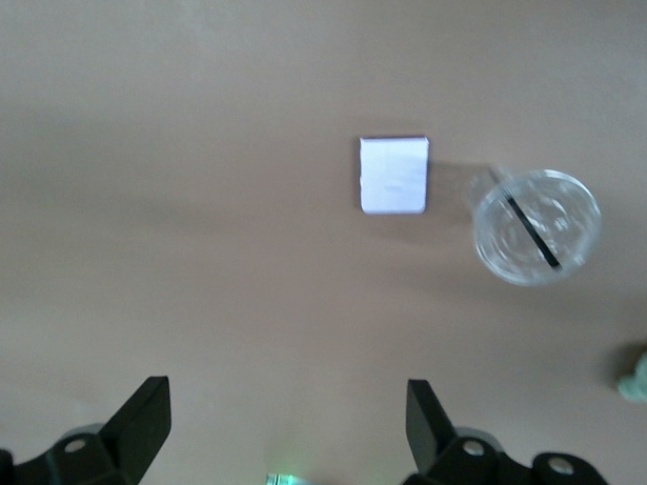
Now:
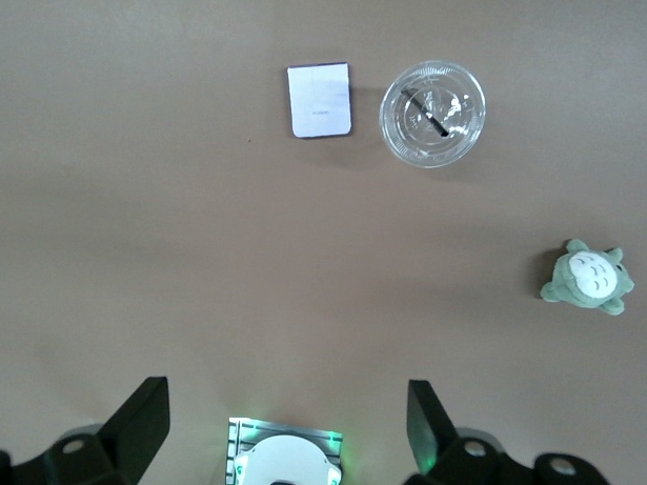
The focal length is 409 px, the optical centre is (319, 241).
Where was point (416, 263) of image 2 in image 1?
[480, 344]
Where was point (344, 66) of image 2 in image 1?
[424, 142]
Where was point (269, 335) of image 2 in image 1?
[316, 400]
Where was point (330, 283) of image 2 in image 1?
[385, 356]
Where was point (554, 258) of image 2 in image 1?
[639, 351]
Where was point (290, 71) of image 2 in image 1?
[364, 142]
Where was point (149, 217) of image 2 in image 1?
[200, 276]
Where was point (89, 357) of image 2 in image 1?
hidden
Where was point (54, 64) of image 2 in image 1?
[112, 119]
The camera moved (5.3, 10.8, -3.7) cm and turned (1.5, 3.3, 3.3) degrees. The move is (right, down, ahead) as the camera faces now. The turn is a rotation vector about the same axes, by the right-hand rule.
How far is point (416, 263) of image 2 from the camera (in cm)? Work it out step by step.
In image 1: (480, 344)
Lens distortion: small
With the camera's turn undone = (480, 344) rotated by (-1.5, -3.3, -3.3) degrees = (460, 344)
Disparity in y = 344 − 263 = 81 px
Pixels from centre = 344 − 241 = 103 px
Depth = (focal length × move down − pixels from centre × move ahead) / disparity = (409 × 10.8 − 103 × (-3.7)) / 81 = (4417.2 − (-381.1)) / 81 = 4798.3 / 81 = 59.2 cm
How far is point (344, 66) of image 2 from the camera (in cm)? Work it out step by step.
In image 1: (424, 142)
Lens distortion: small
With the camera's turn undone = (424, 142) rotated by (-1.5, -3.3, -3.3) degrees = (393, 149)
Disparity in y = 149 − 66 = 83 px
Pixels from centre = 149 − 241 = -92 px
Depth = (focal length × move down − pixels from centre × move ahead) / disparity = (409 × 10.8 − (-92) × (-3.7)) / 83 = (4417.2 − 340.4) / 83 = 4076.8 / 83 = 49.1 cm
